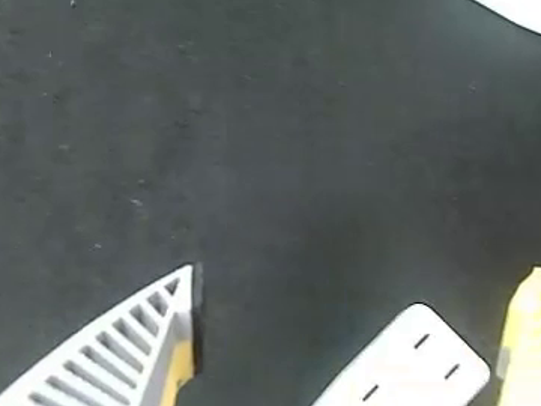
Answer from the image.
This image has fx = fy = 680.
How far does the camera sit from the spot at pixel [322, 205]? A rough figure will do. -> Approx. 26 cm.
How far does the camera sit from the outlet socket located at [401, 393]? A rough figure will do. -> Approx. 23 cm.
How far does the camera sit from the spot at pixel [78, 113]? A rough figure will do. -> Approx. 26 cm.
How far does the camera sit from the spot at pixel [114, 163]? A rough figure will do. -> Approx. 25 cm.
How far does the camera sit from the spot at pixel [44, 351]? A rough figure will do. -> Approx. 22 cm.
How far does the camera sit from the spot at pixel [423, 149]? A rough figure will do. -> Approx. 27 cm.
